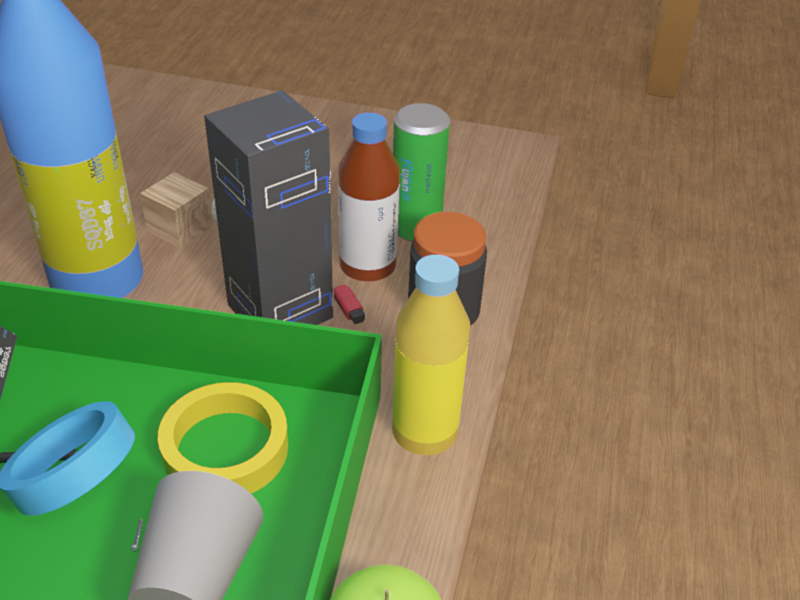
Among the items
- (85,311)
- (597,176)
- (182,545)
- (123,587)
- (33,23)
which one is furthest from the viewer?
(597,176)

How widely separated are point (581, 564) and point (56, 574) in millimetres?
912

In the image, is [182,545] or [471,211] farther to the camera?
[471,211]

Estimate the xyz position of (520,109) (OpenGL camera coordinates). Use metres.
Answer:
(0.303, 0.480, -2.352)

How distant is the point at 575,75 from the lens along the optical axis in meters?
2.492

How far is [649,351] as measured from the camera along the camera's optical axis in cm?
172.4

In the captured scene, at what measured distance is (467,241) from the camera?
804 millimetres

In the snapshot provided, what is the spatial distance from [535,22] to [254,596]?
2358 millimetres

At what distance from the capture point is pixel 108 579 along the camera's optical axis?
656mm

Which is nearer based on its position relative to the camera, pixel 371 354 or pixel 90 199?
pixel 371 354

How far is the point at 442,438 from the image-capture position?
2.429 ft

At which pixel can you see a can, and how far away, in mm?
[420, 163], 884 mm

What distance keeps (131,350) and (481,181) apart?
0.434 metres

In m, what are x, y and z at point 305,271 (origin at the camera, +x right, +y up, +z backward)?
(-0.081, 0.025, -0.805)

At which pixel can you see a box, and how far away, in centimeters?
[273, 208], 74.1 centimeters

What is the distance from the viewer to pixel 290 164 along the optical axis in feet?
2.380

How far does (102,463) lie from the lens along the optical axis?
650 mm

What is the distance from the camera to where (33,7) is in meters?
0.699

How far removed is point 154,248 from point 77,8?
80.64 inches
